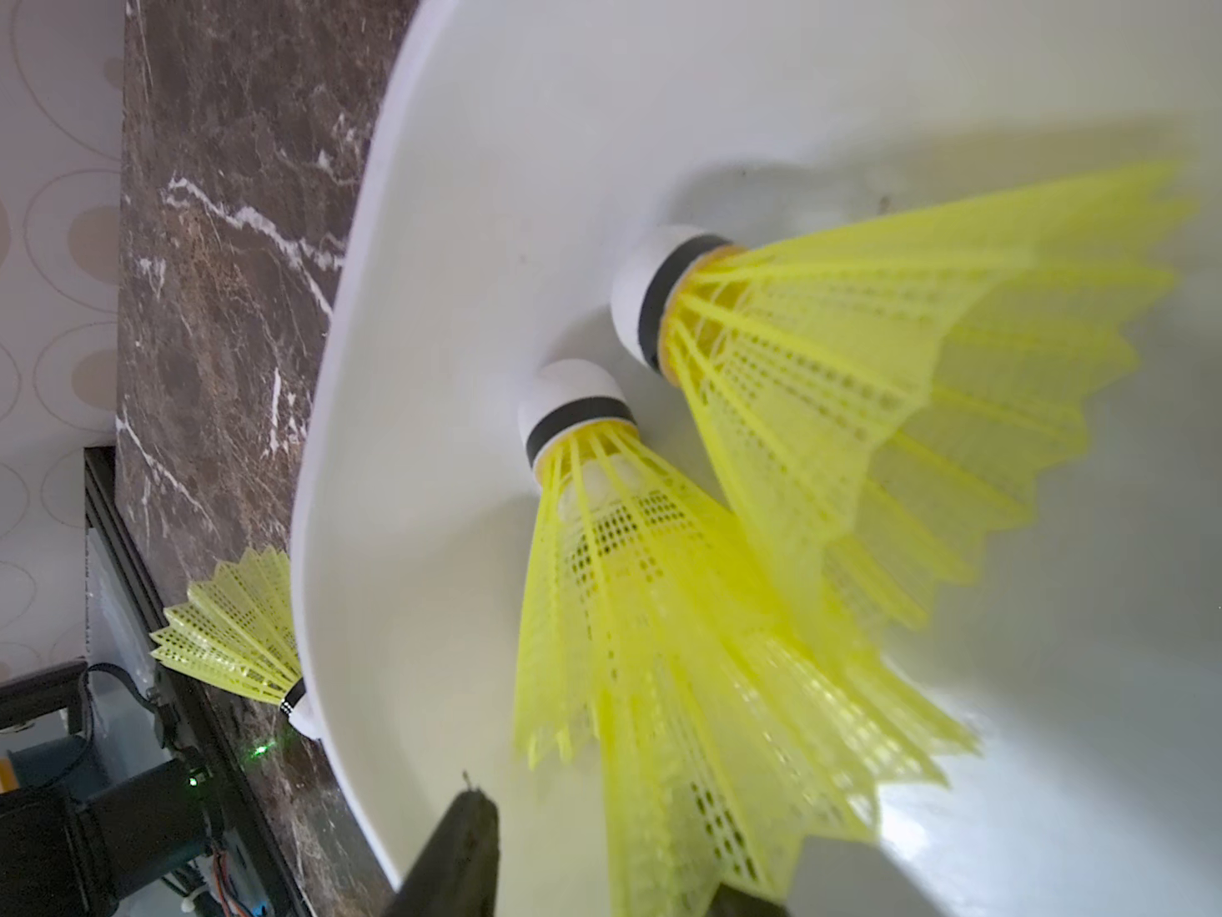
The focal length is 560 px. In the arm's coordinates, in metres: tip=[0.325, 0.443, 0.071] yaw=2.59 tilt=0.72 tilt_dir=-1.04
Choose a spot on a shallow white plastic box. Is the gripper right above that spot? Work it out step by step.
Shallow white plastic box: pixel (480, 217)
Where the gripper would land: (721, 695)
Error right in the picture: about -0.027 m
Error up in the picture: about 0.096 m
Picture right, in the arm's axes = (cos(yaw), sin(yaw)) = (cos(2.59), sin(2.59)) = (-0.852, 0.524)
Picture up, in the arm's axes = (-sin(yaw), cos(yaw)) = (-0.524, -0.852)
Move = error right * picture right + error up * picture up = -0.027 * (-0.852, 0.524) + 0.096 * (-0.524, -0.852) = (-0.027, -0.096) m
New position = tip + move = (0.325, 0.443) + (-0.027, -0.096) = (0.298, 0.347) m
Length of the move = sqrt((-0.027)^2 + (-0.096)^2) = 0.100 m
Lined up (within 0.02 m)? 0.100 >= 0.02, so no
